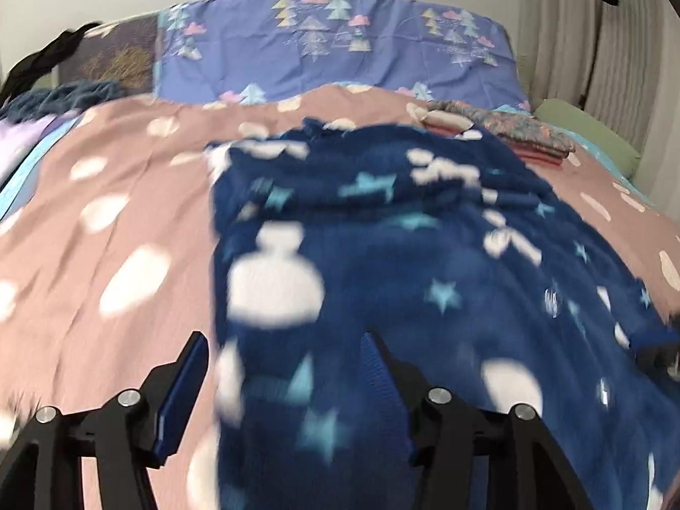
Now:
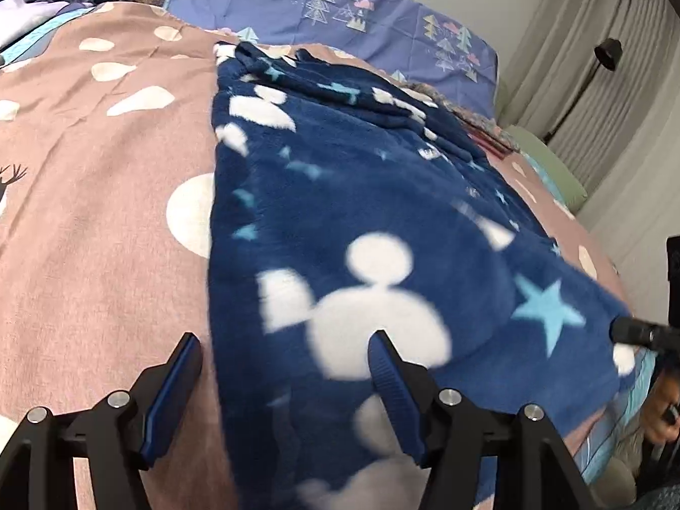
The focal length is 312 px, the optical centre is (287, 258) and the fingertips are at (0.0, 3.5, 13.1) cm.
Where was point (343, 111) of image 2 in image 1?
[380, 218]
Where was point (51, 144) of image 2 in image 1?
[53, 366]
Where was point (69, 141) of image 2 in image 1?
[69, 361]
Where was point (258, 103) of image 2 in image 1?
[266, 266]
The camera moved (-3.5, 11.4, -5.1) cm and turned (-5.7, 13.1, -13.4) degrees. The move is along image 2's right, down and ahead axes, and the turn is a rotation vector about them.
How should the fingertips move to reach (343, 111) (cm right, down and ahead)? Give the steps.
In image 1: (380, 218)
Lens distortion: too large to triangulate
Depth by eye ≈ 30.1 cm
Right of the camera ≈ 6.0 cm
Down from the camera ≈ -15.6 cm
Offset = (right, down, depth) - fingertips = (6.0, -15.6, 30.1) - (0.0, 3.5, 13.1) = (6.0, -19.1, 17.0) cm
Between the fingers? no
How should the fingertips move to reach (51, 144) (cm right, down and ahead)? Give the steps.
In image 1: (53, 366)
Lens distortion: too large to triangulate
Depth by eye ≈ 19.0 cm
Right of the camera ≈ -19.7 cm
Down from the camera ≈ -9.6 cm
Offset = (right, down, depth) - fingertips = (-19.7, -9.6, 19.0) - (0.0, 3.5, 13.1) = (-19.7, -13.1, 5.9) cm
Between the fingers? no
